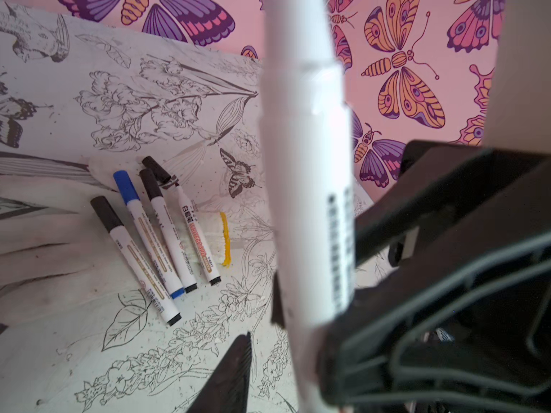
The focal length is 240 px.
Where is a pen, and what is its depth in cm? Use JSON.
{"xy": [151, 285], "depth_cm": 22.9}
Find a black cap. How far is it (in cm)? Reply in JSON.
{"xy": [100, 204], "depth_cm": 23.5}
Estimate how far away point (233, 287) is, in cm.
29.8
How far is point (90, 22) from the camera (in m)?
0.36
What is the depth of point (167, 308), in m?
0.23
